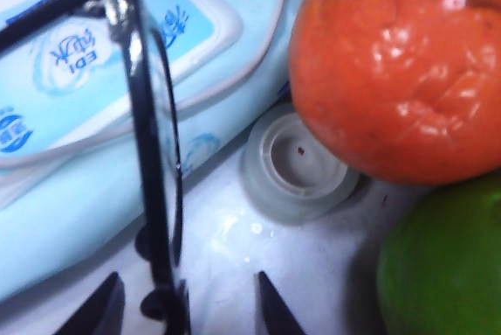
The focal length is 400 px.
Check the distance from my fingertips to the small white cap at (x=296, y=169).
7.9 centimeters
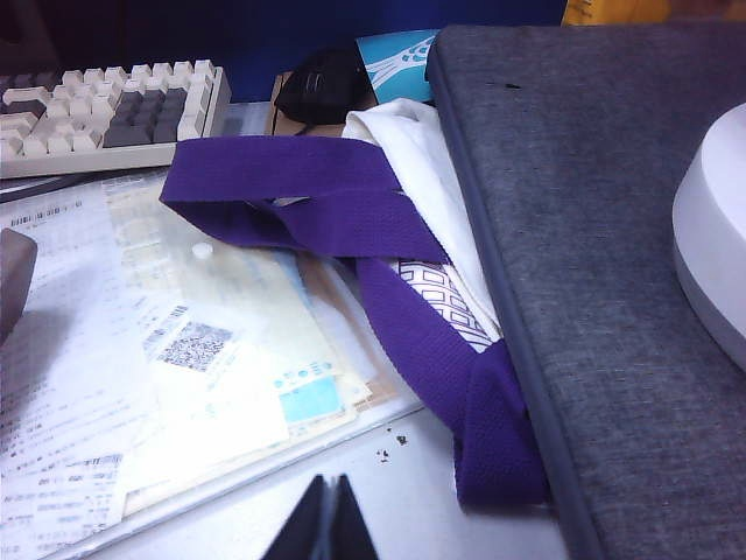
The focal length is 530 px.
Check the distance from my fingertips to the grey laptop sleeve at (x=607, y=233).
20.0 centimeters
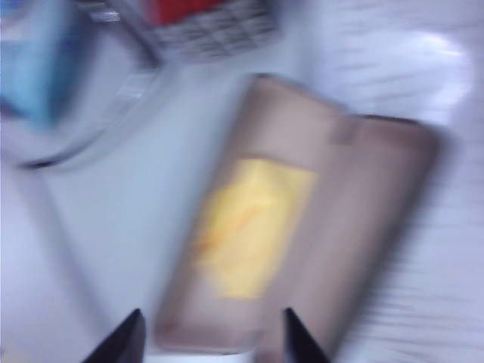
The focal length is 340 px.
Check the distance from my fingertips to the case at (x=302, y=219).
12.4 centimeters
